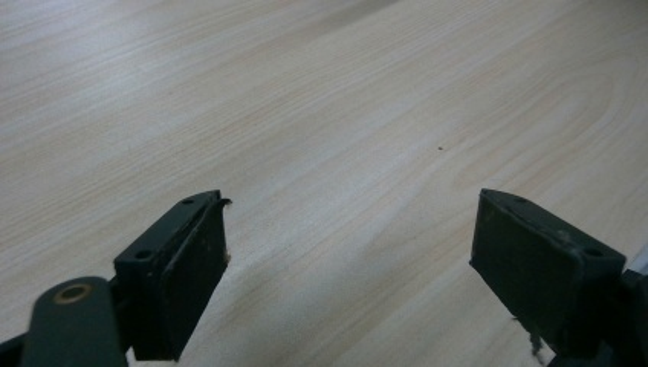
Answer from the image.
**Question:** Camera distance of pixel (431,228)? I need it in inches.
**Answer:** Around 5.4 in.

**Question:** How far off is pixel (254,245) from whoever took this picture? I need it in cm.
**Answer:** Around 12.9 cm.

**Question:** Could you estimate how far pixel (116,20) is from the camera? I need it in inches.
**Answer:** Around 7.3 in.

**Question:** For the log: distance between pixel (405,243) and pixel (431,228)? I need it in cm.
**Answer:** Around 1.3 cm.

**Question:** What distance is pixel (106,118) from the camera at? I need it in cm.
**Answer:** Around 15.3 cm.

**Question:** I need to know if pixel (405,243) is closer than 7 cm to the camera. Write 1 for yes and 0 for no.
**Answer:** 0

